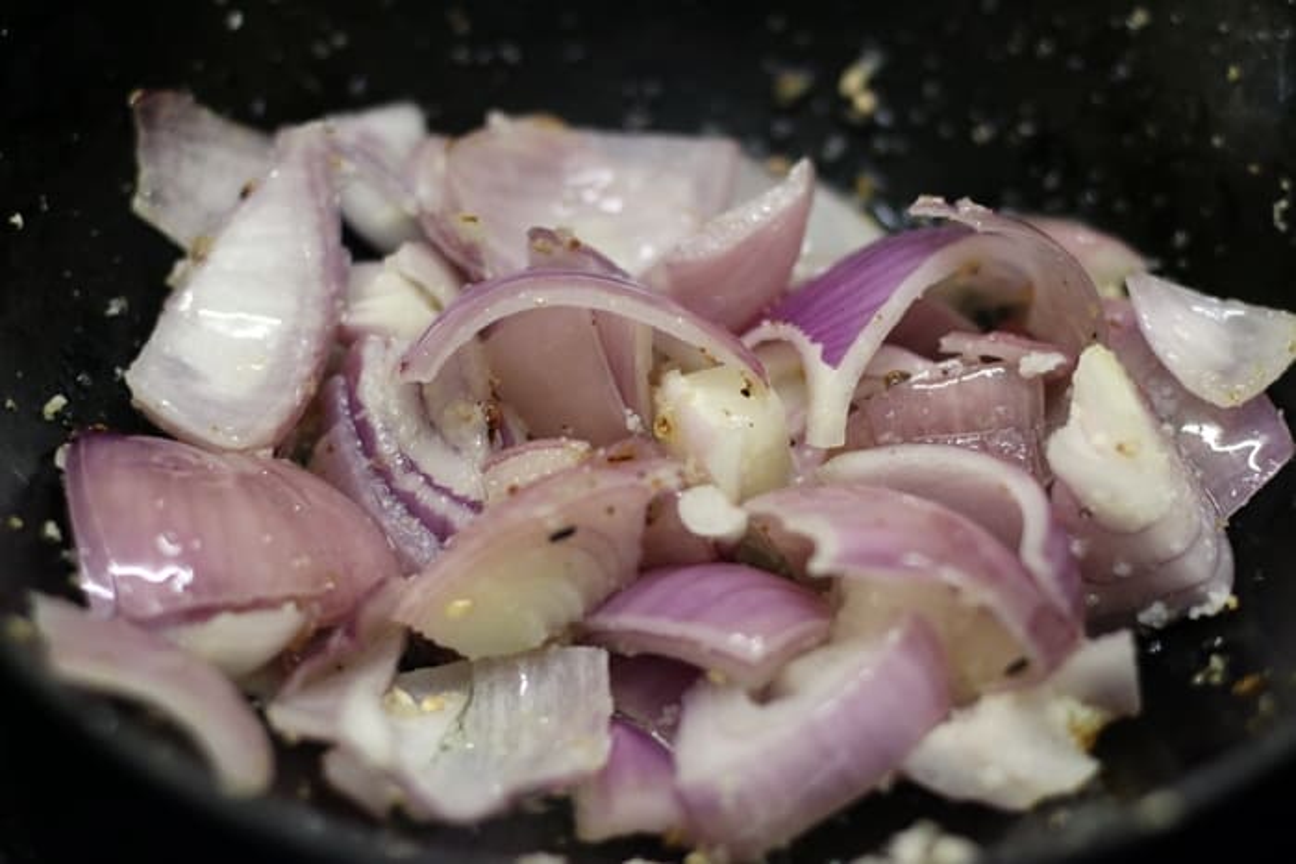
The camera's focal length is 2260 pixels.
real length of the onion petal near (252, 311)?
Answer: approximately 41 millimeters
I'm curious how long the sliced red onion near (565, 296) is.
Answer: approximately 40 millimeters
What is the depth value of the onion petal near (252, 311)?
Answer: approximately 280 millimeters
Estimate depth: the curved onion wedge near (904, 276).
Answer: approximately 280 millimeters
